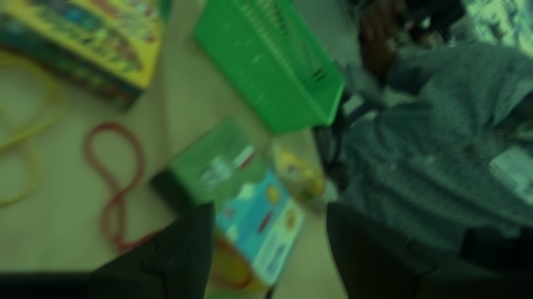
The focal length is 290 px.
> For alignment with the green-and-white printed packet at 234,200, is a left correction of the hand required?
Yes
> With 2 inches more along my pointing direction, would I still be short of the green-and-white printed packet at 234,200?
Yes
